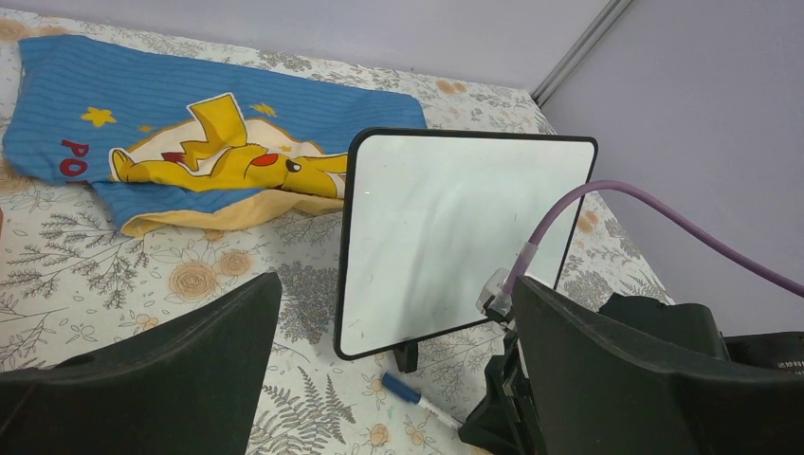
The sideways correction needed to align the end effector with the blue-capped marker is 4 millimeters to the left.
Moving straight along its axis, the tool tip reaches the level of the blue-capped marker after 54 millimeters.
